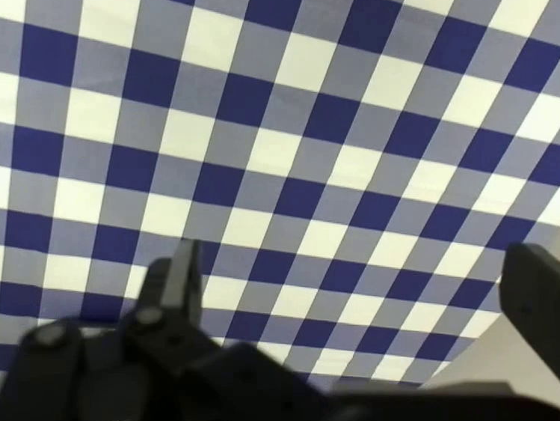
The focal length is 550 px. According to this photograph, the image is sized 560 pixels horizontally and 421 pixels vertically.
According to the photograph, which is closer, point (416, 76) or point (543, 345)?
point (543, 345)

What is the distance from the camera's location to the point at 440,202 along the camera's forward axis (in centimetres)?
56.0

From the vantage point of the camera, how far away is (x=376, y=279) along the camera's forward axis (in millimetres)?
604

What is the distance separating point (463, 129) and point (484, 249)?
155 millimetres

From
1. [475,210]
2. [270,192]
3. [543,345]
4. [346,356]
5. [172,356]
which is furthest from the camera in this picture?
[346,356]

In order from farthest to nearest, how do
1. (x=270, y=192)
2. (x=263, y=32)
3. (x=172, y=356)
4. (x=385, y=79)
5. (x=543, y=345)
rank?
1. (x=270, y=192)
2. (x=385, y=79)
3. (x=263, y=32)
4. (x=543, y=345)
5. (x=172, y=356)

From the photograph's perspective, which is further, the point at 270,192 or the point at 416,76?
the point at 270,192

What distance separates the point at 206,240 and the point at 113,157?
0.404 feet

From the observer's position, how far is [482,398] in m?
0.098

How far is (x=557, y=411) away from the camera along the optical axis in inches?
3.75

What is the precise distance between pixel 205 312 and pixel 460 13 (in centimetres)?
37.6

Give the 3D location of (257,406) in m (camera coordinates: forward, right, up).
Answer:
(0.085, -0.004, -0.030)

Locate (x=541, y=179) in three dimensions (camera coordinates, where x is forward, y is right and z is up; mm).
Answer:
(566, 261, 31)

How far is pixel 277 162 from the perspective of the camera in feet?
1.641

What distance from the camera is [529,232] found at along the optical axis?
1.982ft

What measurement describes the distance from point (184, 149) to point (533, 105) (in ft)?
1.053

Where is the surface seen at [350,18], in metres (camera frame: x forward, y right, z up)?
(0.439, 0.056, 0.153)

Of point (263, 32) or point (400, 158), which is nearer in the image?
point (263, 32)

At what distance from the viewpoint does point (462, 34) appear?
465 millimetres

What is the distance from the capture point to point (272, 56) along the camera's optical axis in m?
0.445

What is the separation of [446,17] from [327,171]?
0.163 metres

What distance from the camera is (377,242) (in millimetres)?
574

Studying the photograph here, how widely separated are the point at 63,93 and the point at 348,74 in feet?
0.773
